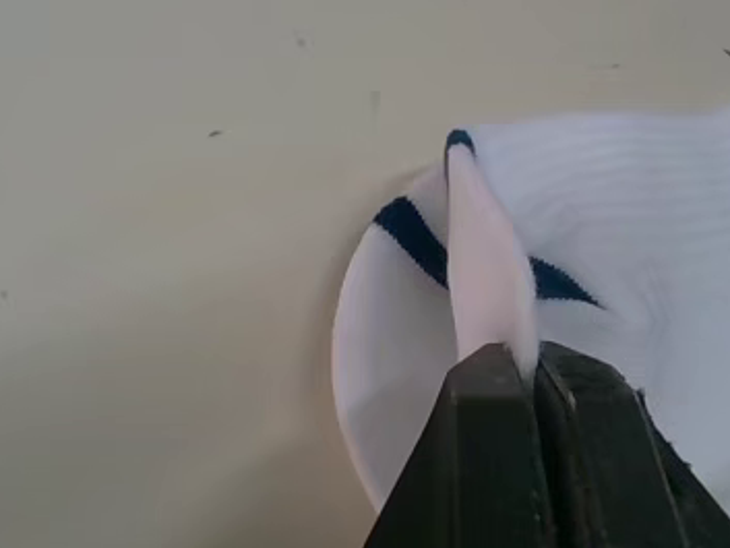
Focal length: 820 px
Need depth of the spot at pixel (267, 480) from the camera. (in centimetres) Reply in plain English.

The spot at pixel (267, 480) is at a depth of 11.9 centimetres.

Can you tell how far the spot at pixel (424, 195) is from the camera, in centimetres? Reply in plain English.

The distance from the camera to the spot at pixel (424, 195) is 13.6 centimetres.

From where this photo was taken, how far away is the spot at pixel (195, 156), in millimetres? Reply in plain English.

The range from the camera to the spot at pixel (195, 156) is 140 millimetres.

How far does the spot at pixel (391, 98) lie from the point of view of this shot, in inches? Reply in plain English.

In camera coordinates, the spot at pixel (391, 98) has a depth of 6.3 inches.

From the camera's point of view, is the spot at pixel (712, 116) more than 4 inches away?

yep

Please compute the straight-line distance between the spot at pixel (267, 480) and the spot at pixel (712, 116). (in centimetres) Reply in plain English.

The Euclidean distance from the spot at pixel (267, 480) to the spot at pixel (712, 116) measures 12.4 centimetres.

